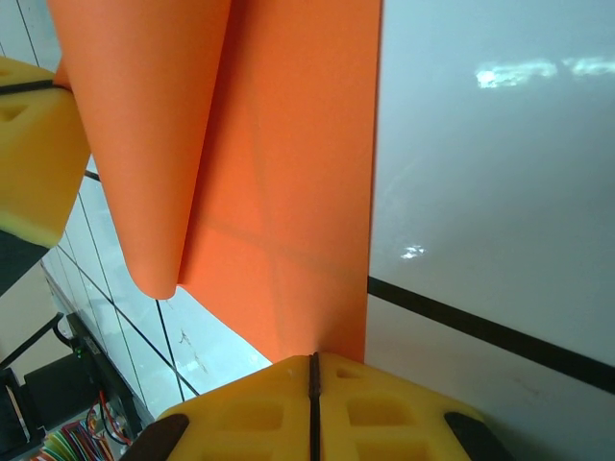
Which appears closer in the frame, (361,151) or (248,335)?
(361,151)

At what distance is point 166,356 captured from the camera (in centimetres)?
20.6

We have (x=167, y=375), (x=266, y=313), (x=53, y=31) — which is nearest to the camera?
(x=266, y=313)

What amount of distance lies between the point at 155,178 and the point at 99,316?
307 mm

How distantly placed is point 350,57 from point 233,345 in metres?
0.10

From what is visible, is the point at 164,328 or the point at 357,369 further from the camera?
the point at 164,328

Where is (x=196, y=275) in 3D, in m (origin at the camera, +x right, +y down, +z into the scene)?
(-0.040, 0.015, 0.136)

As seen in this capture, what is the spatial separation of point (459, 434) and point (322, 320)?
0.127 feet

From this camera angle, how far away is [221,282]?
123 millimetres

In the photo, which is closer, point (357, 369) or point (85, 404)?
point (357, 369)

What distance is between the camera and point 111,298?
0.887ft

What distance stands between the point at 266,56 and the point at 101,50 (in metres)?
0.03

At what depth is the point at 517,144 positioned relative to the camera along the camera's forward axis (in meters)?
0.05

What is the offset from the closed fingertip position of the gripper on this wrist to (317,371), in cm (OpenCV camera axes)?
(0.0, -0.6, -1.4)

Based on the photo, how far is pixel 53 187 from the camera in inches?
3.84

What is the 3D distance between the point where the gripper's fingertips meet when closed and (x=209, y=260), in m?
0.05

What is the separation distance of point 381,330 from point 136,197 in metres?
0.07

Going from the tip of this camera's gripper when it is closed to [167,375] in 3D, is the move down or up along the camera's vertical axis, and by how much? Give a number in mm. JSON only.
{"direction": "down", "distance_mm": 47}

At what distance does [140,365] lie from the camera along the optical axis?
27.1 cm

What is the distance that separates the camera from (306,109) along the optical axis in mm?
71

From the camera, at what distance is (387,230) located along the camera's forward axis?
0.07m

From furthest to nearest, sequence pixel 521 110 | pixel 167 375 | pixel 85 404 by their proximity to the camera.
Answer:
pixel 85 404 → pixel 167 375 → pixel 521 110

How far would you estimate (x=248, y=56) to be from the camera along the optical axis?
77 mm

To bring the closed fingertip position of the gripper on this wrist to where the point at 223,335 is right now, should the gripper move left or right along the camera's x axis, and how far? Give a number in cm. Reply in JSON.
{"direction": "left", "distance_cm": 3.2}

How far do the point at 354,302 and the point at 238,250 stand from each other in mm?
42

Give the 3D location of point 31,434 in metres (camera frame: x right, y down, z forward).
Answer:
(-0.265, 0.192, 0.362)

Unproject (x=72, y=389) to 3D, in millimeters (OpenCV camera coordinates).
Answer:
(-241, 159, 386)
